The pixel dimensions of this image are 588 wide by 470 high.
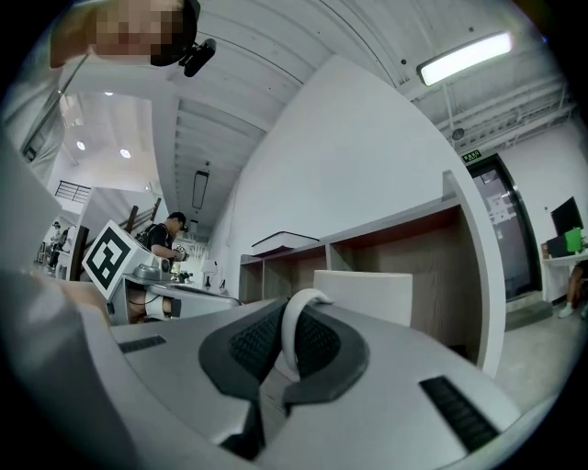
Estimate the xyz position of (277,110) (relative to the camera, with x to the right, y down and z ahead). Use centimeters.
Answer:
(-18.2, -139.5, 128.9)

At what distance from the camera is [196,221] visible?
140.91 inches

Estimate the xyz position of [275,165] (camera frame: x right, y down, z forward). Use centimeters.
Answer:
(-13.2, -49.3, 97.2)

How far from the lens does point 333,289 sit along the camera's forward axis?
0.322ft

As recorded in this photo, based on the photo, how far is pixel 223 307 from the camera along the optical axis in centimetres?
12.8

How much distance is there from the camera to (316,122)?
65.6 cm

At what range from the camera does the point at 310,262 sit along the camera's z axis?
19.82 inches

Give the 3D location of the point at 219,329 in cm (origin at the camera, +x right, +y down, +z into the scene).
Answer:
(-3.6, 4.7, 5.4)

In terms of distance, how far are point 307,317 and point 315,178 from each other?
1.881ft

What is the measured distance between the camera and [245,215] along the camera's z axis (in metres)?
1.299

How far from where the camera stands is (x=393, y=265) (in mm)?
281

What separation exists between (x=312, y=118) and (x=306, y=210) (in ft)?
1.994

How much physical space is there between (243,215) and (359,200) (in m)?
1.228

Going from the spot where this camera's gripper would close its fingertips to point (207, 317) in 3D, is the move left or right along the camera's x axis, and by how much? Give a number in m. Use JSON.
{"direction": "left", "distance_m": 0.042}

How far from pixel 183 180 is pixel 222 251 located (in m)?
1.697

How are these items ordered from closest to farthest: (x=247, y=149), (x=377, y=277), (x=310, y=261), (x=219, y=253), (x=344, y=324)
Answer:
1. (x=344, y=324)
2. (x=377, y=277)
3. (x=310, y=261)
4. (x=247, y=149)
5. (x=219, y=253)

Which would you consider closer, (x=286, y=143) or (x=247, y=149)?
(x=286, y=143)

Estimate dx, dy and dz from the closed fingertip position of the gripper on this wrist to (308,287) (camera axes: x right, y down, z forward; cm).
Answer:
(6.4, 15.5, 38.4)

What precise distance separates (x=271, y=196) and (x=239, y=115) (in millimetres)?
1164

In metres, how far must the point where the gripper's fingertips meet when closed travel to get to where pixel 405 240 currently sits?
0.315

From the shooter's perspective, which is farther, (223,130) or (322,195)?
(223,130)

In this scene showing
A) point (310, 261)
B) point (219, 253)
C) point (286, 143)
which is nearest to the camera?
point (310, 261)

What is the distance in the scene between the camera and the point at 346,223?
1.341 ft

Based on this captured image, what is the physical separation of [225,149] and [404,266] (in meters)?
2.343

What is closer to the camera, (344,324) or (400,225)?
(344,324)

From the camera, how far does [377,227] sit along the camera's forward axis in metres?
0.216

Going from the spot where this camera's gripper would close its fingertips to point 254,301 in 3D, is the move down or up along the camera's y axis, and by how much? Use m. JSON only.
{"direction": "down", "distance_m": 0.344}
